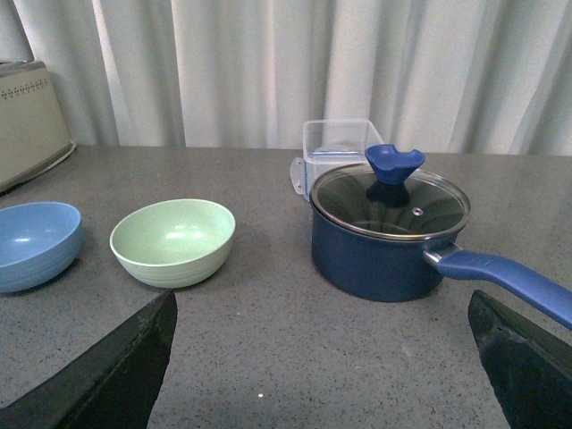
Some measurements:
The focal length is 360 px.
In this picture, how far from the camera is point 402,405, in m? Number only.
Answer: 0.277
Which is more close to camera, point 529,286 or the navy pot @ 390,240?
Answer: point 529,286
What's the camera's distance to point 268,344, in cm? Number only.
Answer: 32.8
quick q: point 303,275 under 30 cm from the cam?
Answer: no
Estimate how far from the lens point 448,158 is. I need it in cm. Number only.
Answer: 72.3
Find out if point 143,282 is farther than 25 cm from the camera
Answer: yes
